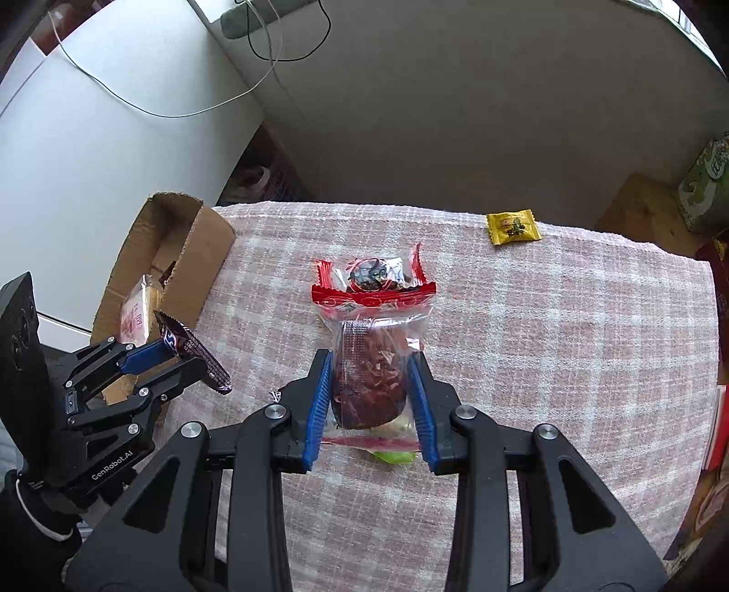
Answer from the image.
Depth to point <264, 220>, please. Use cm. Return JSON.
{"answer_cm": 29}

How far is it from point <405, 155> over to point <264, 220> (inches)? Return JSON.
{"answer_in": 19}

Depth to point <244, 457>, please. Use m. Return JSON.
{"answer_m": 0.06}

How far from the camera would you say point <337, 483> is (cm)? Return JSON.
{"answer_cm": 18}

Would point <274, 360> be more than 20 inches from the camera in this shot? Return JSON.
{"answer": false}

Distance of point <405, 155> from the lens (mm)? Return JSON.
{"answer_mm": 646}

